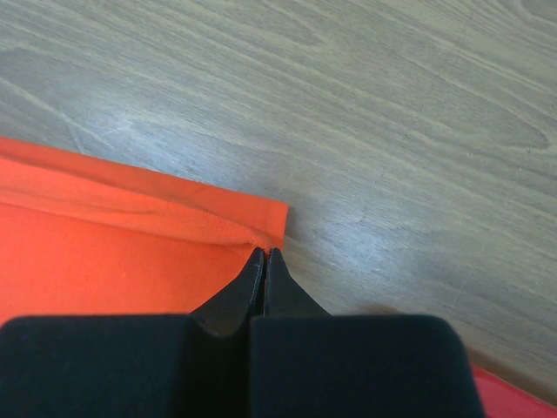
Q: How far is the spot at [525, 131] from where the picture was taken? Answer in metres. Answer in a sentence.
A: The range from the camera to the spot at [525, 131] is 0.204 metres.
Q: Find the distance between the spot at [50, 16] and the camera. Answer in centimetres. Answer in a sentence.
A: The estimated depth of the spot at [50, 16] from the camera is 21.9 centimetres.
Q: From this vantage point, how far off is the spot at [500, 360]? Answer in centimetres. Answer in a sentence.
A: The distance from the camera to the spot at [500, 360] is 20.0 centimetres.
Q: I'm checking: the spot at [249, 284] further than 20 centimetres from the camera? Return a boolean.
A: False
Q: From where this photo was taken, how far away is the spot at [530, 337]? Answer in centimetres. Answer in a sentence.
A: From the lens, the spot at [530, 337] is about 20.0 centimetres away.
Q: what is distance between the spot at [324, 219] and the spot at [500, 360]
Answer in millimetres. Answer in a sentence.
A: The real-world distance between the spot at [324, 219] and the spot at [500, 360] is approximately 134 millimetres.
